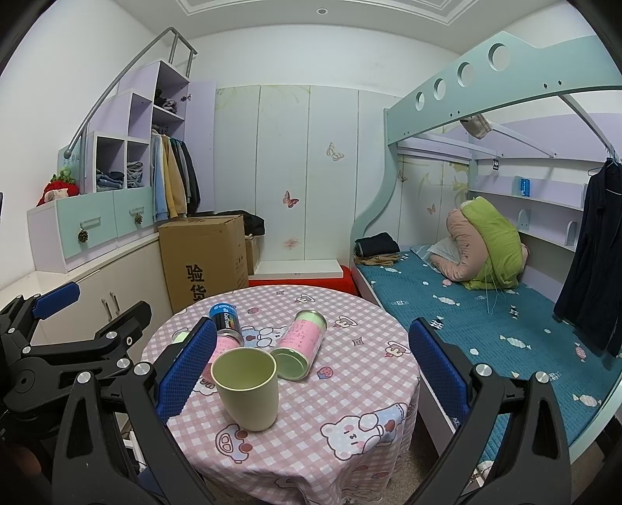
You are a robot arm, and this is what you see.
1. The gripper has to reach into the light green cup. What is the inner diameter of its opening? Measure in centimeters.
7.1
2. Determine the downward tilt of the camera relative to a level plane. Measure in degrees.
16
